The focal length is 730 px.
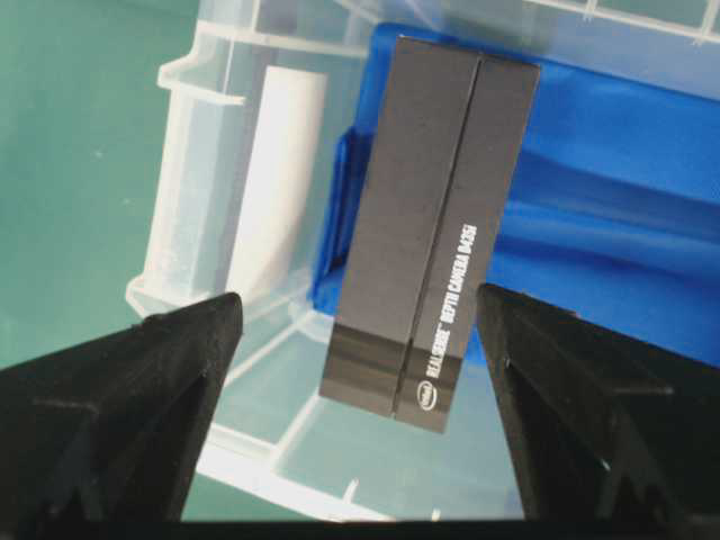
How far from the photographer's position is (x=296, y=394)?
0.311 meters

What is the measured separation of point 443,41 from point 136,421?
25.8cm

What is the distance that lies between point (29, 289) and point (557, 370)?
1.377 ft

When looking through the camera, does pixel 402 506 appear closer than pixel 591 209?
Yes

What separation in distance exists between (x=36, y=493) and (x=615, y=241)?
0.982 ft

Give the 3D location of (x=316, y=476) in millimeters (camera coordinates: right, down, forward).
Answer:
(-14, 71, 264)

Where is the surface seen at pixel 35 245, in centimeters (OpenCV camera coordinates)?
(-19.9, -2.1, 45.4)

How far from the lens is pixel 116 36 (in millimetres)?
414

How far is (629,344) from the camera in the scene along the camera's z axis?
112mm

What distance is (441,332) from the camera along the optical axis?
0.897 ft

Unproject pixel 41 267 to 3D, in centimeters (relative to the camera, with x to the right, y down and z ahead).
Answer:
(-19.6, -0.8, 45.6)

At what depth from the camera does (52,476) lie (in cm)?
8.2

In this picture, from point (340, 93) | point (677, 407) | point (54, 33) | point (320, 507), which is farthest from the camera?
point (54, 33)

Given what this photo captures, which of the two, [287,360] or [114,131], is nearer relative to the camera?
[287,360]

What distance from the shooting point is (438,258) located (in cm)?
26.8

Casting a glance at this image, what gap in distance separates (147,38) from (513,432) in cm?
35.0

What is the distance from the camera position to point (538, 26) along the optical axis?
0.244 meters

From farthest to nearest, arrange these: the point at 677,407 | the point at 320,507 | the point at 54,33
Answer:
1. the point at 54,33
2. the point at 320,507
3. the point at 677,407

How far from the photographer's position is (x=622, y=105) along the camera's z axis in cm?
31.9

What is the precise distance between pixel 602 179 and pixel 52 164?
1.033 ft

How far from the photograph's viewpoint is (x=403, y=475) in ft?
0.906

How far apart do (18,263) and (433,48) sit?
1.060 ft

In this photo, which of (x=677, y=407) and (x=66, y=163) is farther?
(x=66, y=163)
